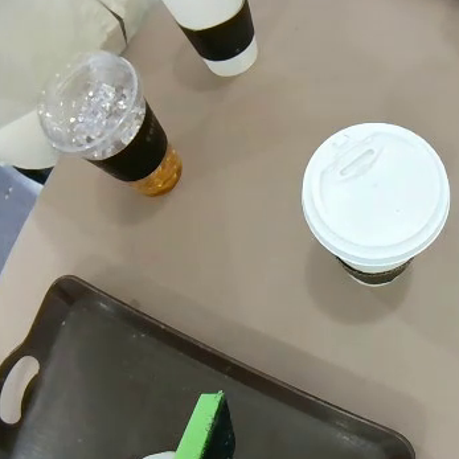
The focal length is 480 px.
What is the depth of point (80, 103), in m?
0.344
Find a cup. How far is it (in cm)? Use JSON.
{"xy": [375, 199], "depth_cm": 27.4}
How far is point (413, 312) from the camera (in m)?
0.416
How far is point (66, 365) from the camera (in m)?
0.455
